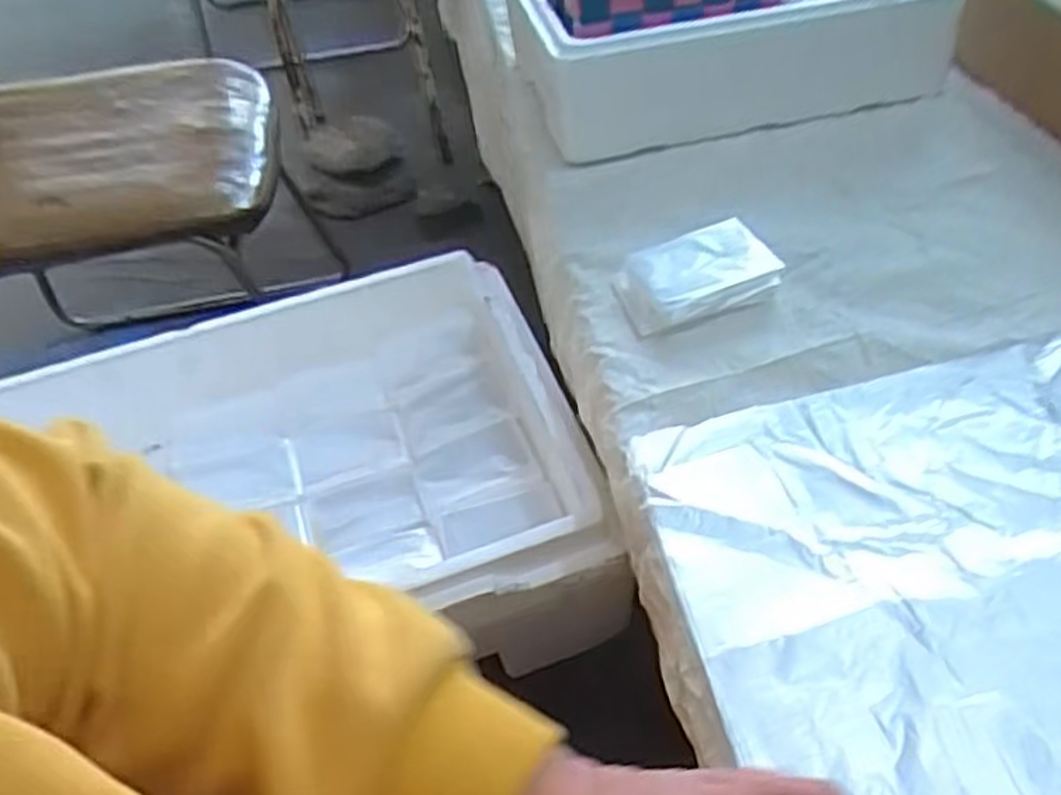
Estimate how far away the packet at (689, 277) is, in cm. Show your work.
Opposite edges: (620, 303), (771, 250)
Actual size ≈ 10.3 cm
Size in the image = sqrt((771 - 620)^2 + (303 - 250)^2) = 160 px
Focal length ≈ 880 px
Distance = focal length * actual size / size in the image = 880 * 10.3 / 160 = 56.6 cm
